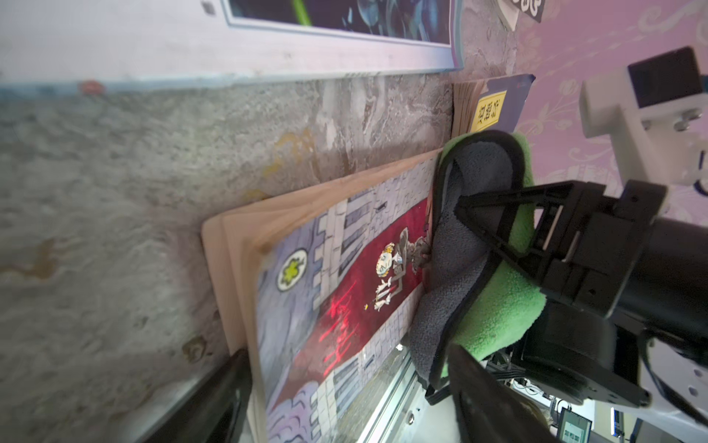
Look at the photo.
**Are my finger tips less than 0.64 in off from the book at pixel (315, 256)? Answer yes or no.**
No

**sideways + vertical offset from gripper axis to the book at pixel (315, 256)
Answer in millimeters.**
Left 14 mm / up 30 mm

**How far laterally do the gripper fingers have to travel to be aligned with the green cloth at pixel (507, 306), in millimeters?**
Right 113 mm

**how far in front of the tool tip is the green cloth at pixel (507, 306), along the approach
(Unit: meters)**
~0.070 m

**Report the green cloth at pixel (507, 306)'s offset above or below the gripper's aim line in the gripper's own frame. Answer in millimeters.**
Down 47 mm

